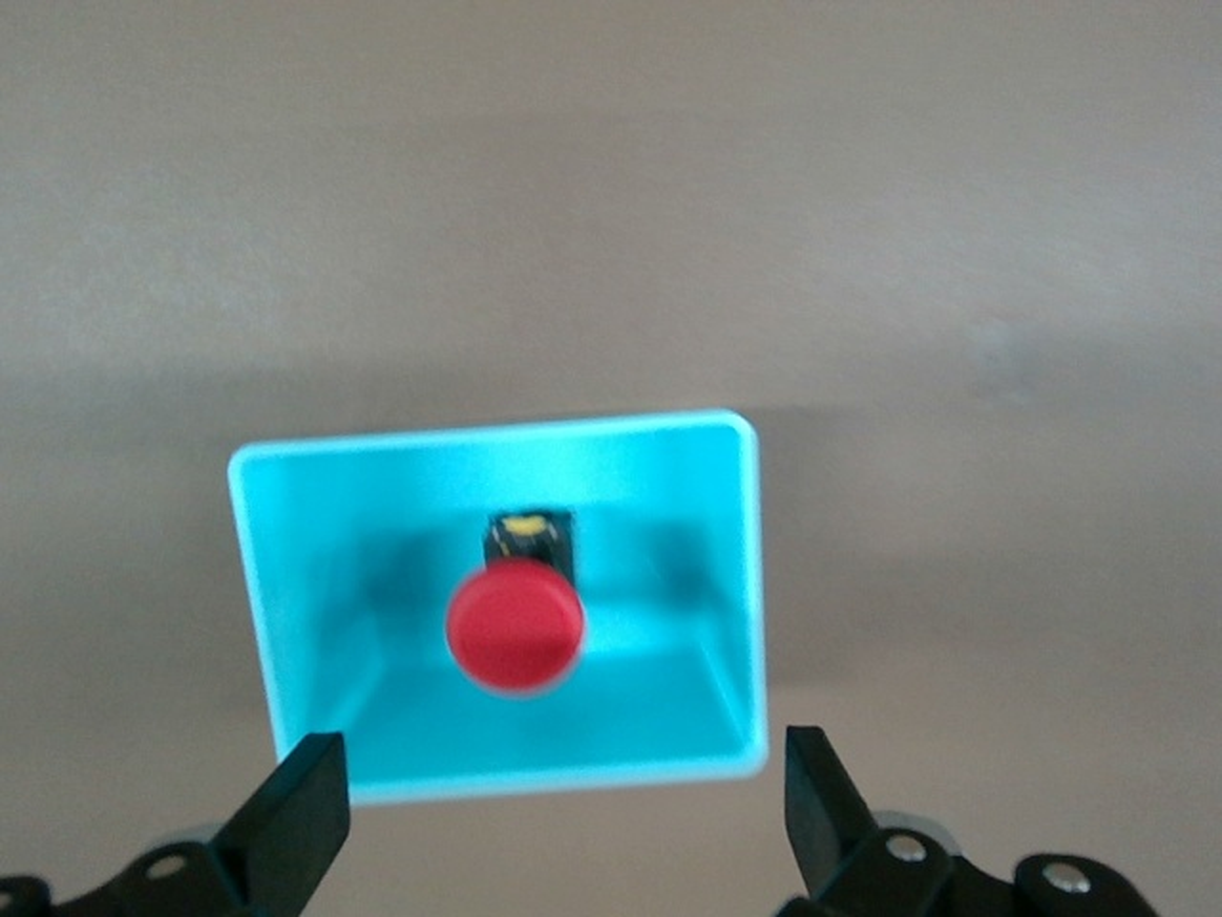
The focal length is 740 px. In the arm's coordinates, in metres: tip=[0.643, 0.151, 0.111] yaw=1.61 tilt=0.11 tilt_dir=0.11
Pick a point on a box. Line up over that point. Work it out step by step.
Box: at (258, 574)
Spot straight below the gripper: (578, 659)
Offset right in the image ≈ -0.090 m
Offset up in the image ≈ 0.025 m
Image right, in the arm's axes = (cos(yaw), sin(yaw)) = (cos(1.61), sin(1.61)) = (-0.039, 0.999)
Image up, in the arm's axes = (-sin(yaw), cos(yaw)) = (-0.999, -0.039)
Move = offset right * image right + offset up * image up = -0.090 * (-0.039, 0.999) + 0.025 * (-0.999, -0.039) = (-0.021, -0.091) m
Target = tip + move = (0.643, 0.151) + (-0.021, -0.091) = (0.622, 0.060) m
Length of the move = sqrt((-0.021)^2 + (-0.091)^2) = 0.093 m
Lined up before the move (within 0.02 m)? 0.093 >= 0.02, so no
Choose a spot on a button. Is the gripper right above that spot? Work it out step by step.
Button: at (514, 631)
Spot straight below the gripper: (578, 659)
Offset right in the image ≈ -0.017 m
Offset up in the image ≈ 0.009 m
Image right, in the arm's axes = (cos(yaw), sin(yaw)) = (cos(1.61), sin(1.61)) = (-0.039, 0.999)
Image up, in the arm's axes = (-sin(yaw), cos(yaw)) = (-0.999, -0.039)
Move = offset right * image right + offset up * image up = -0.017 * (-0.039, 0.999) + 0.009 * (-0.999, -0.039) = (-0.008, -0.017) m
Target = tip + move = (0.643, 0.151) + (-0.008, -0.017) = (0.635, 0.134) m
Length of the move = sqrt((-0.008)^2 + (-0.017)^2) = 0.019 m
Lined up (within 0.02 m)? 0.019 < 0.02, so yes
